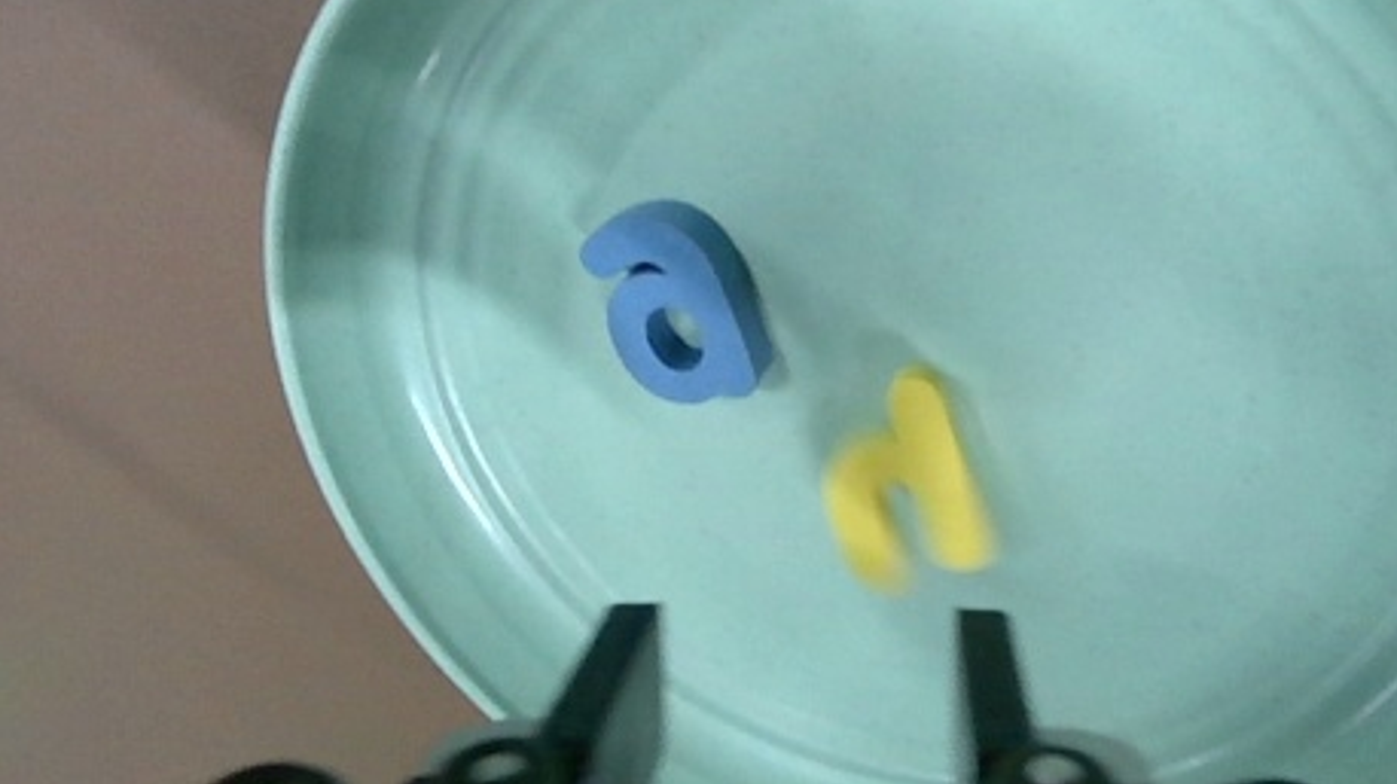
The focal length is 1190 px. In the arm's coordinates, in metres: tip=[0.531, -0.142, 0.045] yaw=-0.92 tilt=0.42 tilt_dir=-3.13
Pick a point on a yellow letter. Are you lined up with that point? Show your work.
Yellow letter: pixel (910, 480)
Where the gripper would land: (881, 527)
Offset right in the picture ≈ 0.006 m
Offset up in the picture ≈ 0.011 m
Picture right, in the arm's axes = (cos(yaw), sin(yaw)) = (cos(-0.92), sin(-0.92)) = (0.606, -0.796)
Picture up, in the arm's axes = (-sin(yaw), cos(yaw)) = (0.796, 0.606)
Move = offset right × picture right + offset up × picture up = 0.006 × (0.606, -0.796) + 0.011 × (0.796, 0.606) = (0.012, 0.002) m
New position = tip + move = (0.531, -0.142) + (0.012, 0.002) = (0.543, -0.140) m
Distance to move = √(0.012² + 0.002²) = 0.012 m
Lined up (within 0.02 m)? 0.012 < 0.02, so yes
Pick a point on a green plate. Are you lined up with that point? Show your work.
Green plate: pixel (477, 38)
Where the gripper would land: (881, 527)
Offset right in the picture ≈ -0.061 m
Offset up in the picture ≈ 0.083 m
Picture right, in the arm's axes = (cos(yaw), sin(yaw)) = (cos(-0.92), sin(-0.92)) = (0.606, -0.796)
Picture up, in the arm's axes = (-sin(yaw), cos(yaw)) = (0.796, 0.606)
Move = offset right × picture right + offset up × picture up = -0.061 × (0.606, -0.796) + 0.083 × (0.796, 0.606) = (0.029, 0.099) m
New position = tip + move = (0.531, -0.142) + (0.029, 0.099) = (0.560, -0.043) m
Distance to move = √(0.029² + 0.099²) = 0.103 m
Lined up (within 0.02 m)? 0.103 ≥ 0.02, so no
